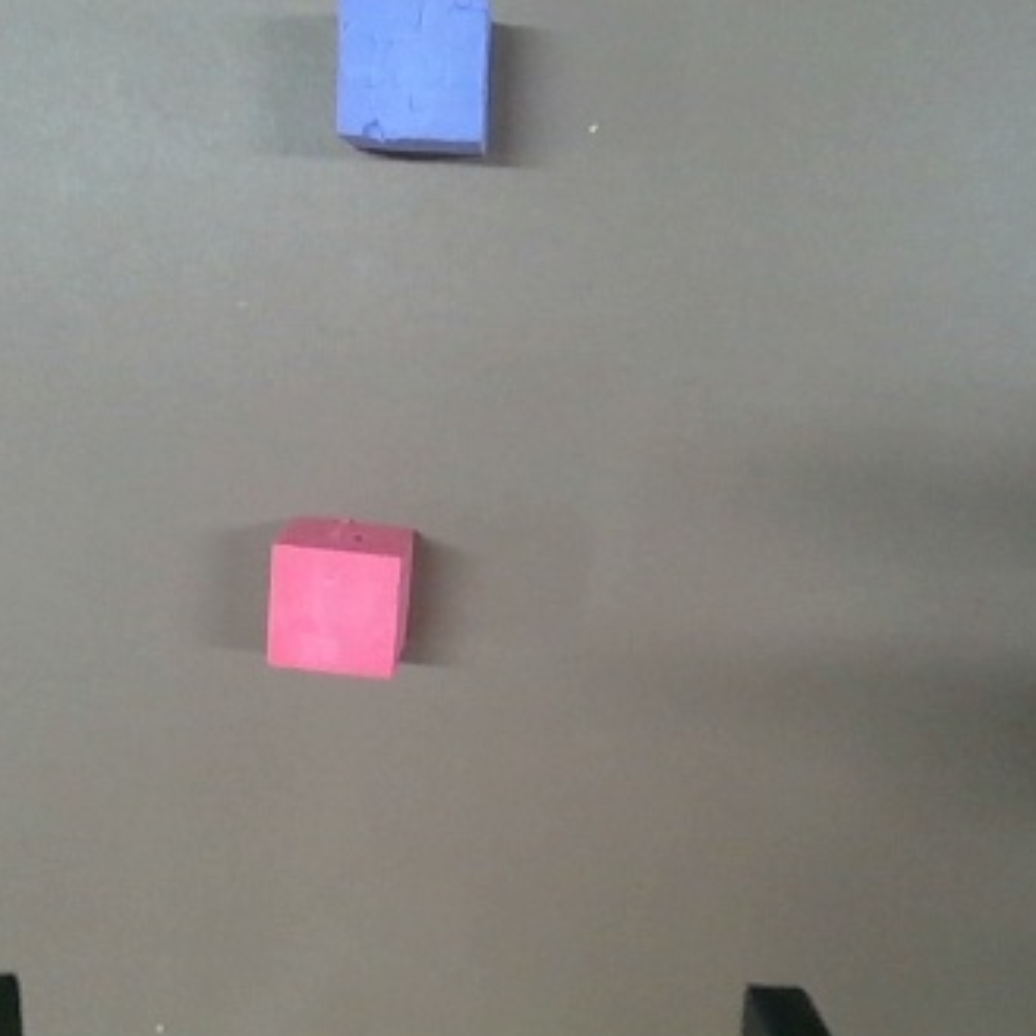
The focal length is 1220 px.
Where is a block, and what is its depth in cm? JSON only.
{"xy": [410, 42], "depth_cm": 49.7}
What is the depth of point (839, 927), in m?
0.648
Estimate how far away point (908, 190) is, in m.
0.557
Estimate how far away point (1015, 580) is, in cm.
59.8
